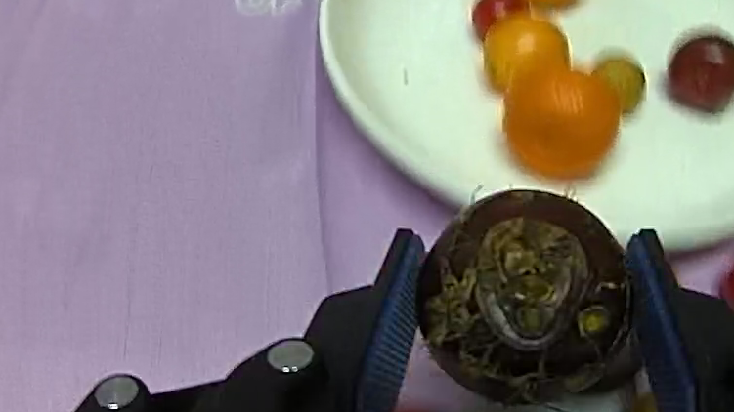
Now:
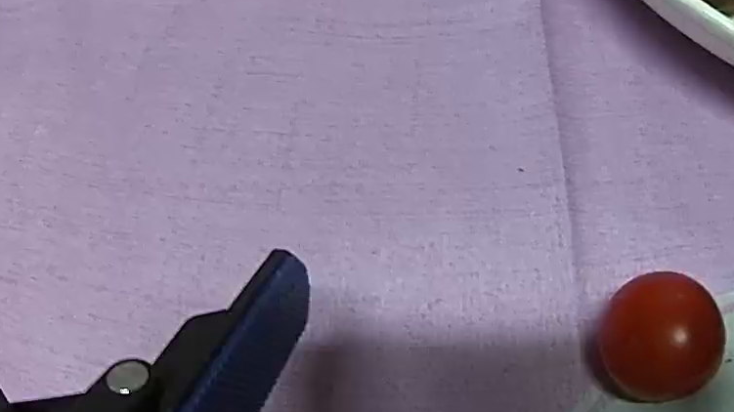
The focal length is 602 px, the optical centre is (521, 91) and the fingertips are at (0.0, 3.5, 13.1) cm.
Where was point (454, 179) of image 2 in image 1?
[248, 327]
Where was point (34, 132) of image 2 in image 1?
out of view
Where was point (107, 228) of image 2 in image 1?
[6, 372]
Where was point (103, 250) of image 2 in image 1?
[6, 389]
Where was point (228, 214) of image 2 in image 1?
[88, 364]
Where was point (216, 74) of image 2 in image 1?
[71, 242]
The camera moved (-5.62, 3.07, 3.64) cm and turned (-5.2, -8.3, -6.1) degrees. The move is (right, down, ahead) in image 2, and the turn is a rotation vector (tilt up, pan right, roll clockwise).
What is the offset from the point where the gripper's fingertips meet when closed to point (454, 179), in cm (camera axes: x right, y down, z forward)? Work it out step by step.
Same point in image 1: (248, 327)
Lens distortion: too large to triangulate
Depth by eye: about 16.3 cm
Right of the camera = (x - centre x) * depth / focal length = (454 - 521) * 16.3 / 602 = -1.8 cm
Down from the camera = (y - centre y) * depth / focal length = (179 - 91) * 16.3 / 602 = 2.4 cm
From the fingertips = (right, down, depth) - fingertips = (-1.8, 2.4, 16.3) - (0.0, 3.5, 13.1) = (-1.8, -1.1, 3.2) cm
Between the fingers? no
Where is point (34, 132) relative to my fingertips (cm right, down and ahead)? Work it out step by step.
Same point in image 1: out of view, so can't triangulate
Depth by eye: about 14.8 cm
Right of the camera: about -15.9 cm
Down from the camera: about 1.3 cm
From the fingertips = (right, down, depth) - fingertips = (-15.9, 1.3, 14.8) - (0.0, 3.5, 13.1) = (-15.9, -2.2, 1.7) cm
Between the fingers? no
